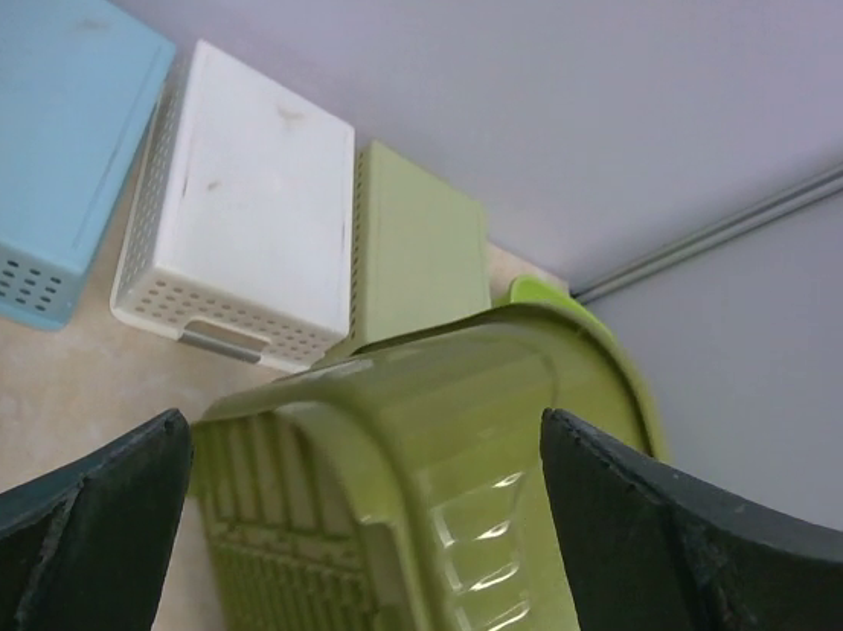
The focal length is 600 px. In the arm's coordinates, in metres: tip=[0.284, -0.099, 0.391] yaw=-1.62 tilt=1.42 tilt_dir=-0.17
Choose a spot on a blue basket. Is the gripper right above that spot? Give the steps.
Blue basket: pixel (14, 92)
Where the gripper would land: (73, 567)
Error right in the image ≈ -0.119 m
Error up in the image ≈ 0.321 m
Image right, in the arm's axes = (cos(yaw), sin(yaw)) = (cos(-1.62), sin(-1.62)) = (-0.049, -0.999)
Image up, in the arm's axes = (-sin(yaw), cos(yaw)) = (0.999, -0.049)
Move = error right * image right + error up * image up = -0.119 * (-0.049, -0.999) + 0.321 * (0.999, -0.049) = (0.327, 0.103) m
Target = tip + move = (0.284, -0.099) + (0.327, 0.103) = (0.611, 0.004) m
Distance to move = sqrt(0.327^2 + 0.103^2) = 0.343 m
Lined up (within 0.02 m)? 0.343 >= 0.02, so no
